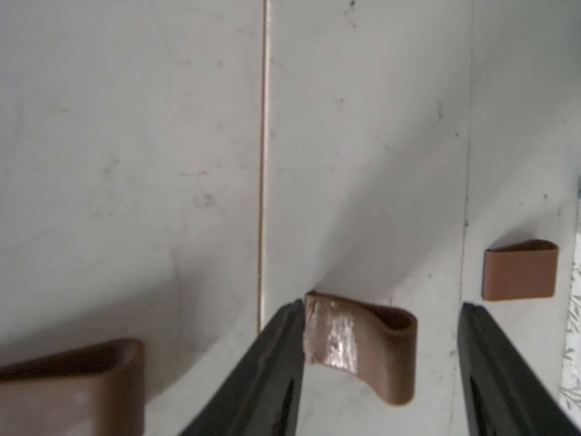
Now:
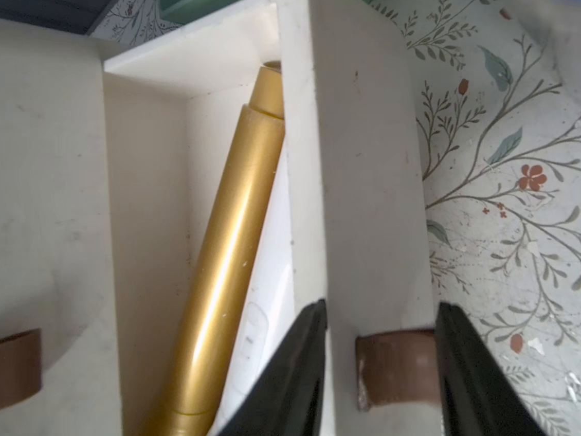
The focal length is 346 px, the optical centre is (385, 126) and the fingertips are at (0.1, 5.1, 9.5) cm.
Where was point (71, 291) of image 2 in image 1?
[198, 284]
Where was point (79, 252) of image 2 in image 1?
[212, 226]
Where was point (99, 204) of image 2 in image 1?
[244, 151]
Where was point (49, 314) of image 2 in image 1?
[165, 314]
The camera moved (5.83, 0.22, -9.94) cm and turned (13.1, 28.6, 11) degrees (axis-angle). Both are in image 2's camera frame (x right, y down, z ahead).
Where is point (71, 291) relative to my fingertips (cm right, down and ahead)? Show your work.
Same point in image 1: (198, 284)
Lens distortion: small
Without the rotation = (198, 284) rotated by (-13.1, -28.6, -11) degrees = (-163, 647)
Shift in y = 647 - 291 = 356 px
Pixels from centre = 647 - 126 = 521 px
Depth = (focal length * move down - pixels from centre * move ahead) / shift = (346 * 0.22 - 521 * (-9.94)) / 356 = (76.12 - (-5178.74)) / 356 = 5254.86 / 356 = 14.8 cm
Right of the camera ~ -13.5 cm
Down from the camera ~ 6.6 cm
Offset = (right, down, depth) - fingertips = (-13.5, 6.6, 14.8) - (0.1, 5.1, 9.5) = (-13.6, 1.5, 5.3) cm
Would the fingertips close on that exact spot? no
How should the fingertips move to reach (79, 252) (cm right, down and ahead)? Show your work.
Same point in image 1: (212, 226)
Lens distortion: small
Without the rotation = (212, 226) rotated by (-13.1, -28.6, -11) degrees = (-119, 499)
Shift in y = 499 - 252 = 247 px
Pixels from centre = 499 - 126 = 373 px
Depth = (focal length * move down - pixels from centre * move ahead) / shift = (346 * 0.22 - 373 * (-9.94)) / 247 = (76.12 - (-3707.62)) / 247 = 3783.74 / 247 = 15.3 cm
Right of the camera ~ -13.5 cm
Down from the camera ~ 5.2 cm
Offset = (right, down, depth) - fingertips = (-13.5, 5.2, 15.3) - (0.1, 5.1, 9.5) = (-13.6, 0.1, 5.8) cm
Would the fingertips close on that exact spot? no
